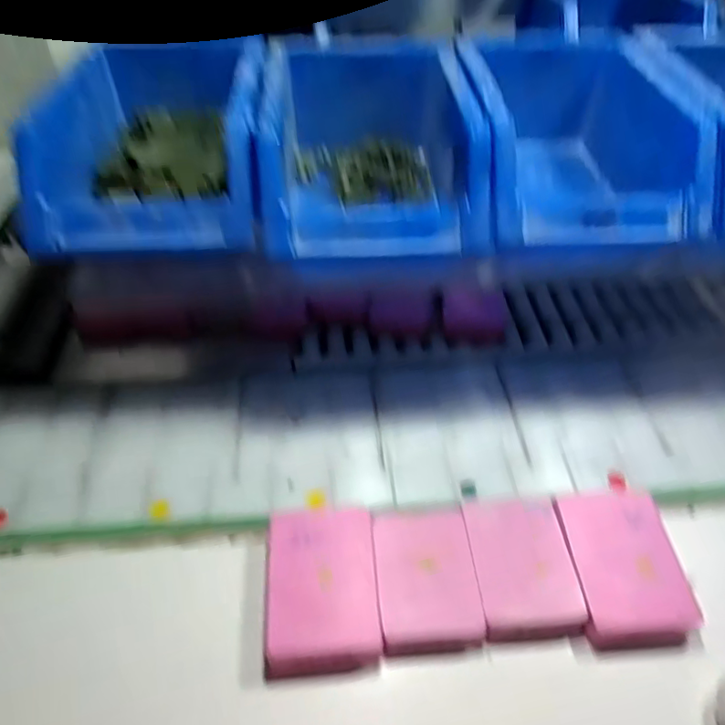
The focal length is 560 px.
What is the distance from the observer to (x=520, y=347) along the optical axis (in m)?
0.456

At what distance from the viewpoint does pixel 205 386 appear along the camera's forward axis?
408 mm

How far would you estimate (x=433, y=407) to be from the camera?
1.298ft

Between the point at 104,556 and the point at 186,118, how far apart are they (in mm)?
297

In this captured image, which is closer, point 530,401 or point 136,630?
point 136,630

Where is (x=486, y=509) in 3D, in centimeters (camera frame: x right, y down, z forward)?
(7.3, 8.7, 33.2)

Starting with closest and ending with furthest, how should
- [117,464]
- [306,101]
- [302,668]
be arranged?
[302,668] < [117,464] < [306,101]

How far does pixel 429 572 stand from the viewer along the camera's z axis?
12.02 inches

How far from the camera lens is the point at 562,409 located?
0.393 metres

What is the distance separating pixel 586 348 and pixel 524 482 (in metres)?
0.152

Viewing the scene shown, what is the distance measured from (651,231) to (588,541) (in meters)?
0.178

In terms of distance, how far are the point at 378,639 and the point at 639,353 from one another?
0.298m

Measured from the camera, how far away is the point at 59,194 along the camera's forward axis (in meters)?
0.306

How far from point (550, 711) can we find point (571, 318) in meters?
0.302

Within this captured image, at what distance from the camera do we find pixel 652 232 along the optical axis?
1.033ft

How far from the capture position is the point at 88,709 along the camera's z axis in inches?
10.78

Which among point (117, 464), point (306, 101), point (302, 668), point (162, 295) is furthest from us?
point (162, 295)

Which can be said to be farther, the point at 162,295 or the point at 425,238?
the point at 162,295

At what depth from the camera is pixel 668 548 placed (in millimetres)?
311

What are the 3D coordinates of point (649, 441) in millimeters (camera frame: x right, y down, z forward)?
(194, 53, 377)

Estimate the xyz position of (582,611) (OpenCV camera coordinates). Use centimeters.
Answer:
(11.5, 13.0, 29.3)

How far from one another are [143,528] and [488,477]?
0.215 meters

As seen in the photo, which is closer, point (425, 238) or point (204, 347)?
point (425, 238)
